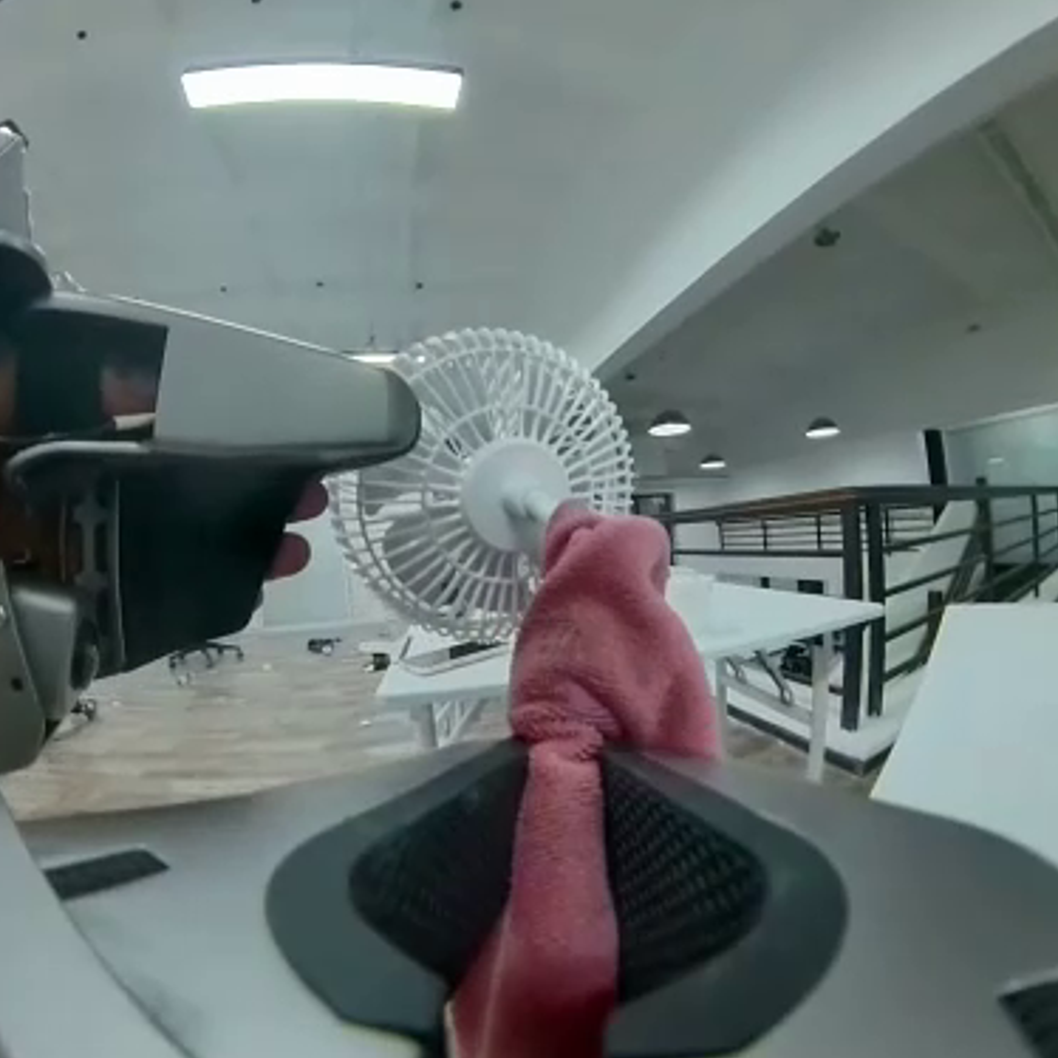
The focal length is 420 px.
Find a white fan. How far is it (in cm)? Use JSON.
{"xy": [439, 527], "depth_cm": 16.5}
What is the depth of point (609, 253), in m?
2.713
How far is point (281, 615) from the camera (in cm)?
438.4
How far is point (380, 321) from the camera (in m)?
4.555
